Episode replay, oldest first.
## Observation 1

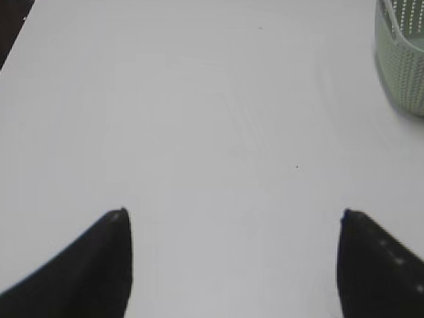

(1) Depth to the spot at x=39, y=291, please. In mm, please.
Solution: ~82 mm
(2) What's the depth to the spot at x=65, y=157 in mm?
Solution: ~442 mm
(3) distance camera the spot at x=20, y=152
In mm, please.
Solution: ~447 mm
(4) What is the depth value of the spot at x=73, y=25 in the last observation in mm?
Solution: ~577 mm
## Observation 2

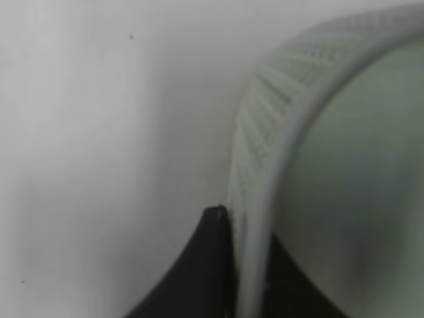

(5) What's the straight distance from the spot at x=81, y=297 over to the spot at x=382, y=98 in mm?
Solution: ~136 mm
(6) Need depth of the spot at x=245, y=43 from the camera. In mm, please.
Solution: ~161 mm
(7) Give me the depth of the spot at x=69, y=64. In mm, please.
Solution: ~155 mm
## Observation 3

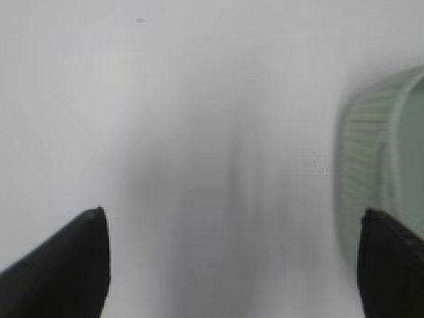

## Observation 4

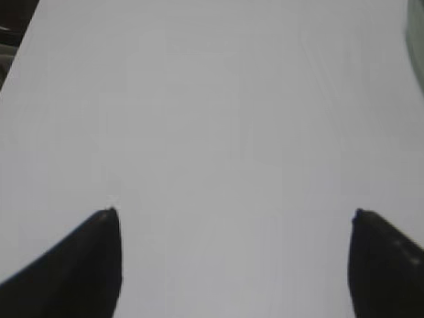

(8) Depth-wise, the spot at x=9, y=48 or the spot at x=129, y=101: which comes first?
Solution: The spot at x=129, y=101
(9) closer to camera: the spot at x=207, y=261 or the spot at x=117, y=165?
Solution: The spot at x=207, y=261
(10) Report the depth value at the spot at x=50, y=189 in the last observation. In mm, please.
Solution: ~421 mm
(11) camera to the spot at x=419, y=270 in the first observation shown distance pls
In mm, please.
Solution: ~87 mm
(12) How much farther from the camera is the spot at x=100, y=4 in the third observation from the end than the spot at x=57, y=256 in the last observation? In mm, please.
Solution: 57 mm
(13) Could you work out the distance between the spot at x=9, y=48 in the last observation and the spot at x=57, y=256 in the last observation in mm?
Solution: ~657 mm
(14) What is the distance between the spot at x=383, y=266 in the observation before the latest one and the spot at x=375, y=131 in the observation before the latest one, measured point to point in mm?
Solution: ~198 mm
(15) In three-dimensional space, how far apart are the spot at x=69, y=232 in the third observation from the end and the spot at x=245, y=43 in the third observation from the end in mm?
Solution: ~94 mm
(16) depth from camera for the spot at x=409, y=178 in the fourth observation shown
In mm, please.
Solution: ~400 mm
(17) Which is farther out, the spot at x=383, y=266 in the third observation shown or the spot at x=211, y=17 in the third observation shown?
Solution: The spot at x=211, y=17 in the third observation shown
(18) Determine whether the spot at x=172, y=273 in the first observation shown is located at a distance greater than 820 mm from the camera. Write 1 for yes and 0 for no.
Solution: 0
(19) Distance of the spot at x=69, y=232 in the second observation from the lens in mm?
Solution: ~170 mm
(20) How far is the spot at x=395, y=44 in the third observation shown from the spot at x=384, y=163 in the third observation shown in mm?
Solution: ~76 mm
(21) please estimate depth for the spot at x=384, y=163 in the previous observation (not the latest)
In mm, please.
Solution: ~288 mm
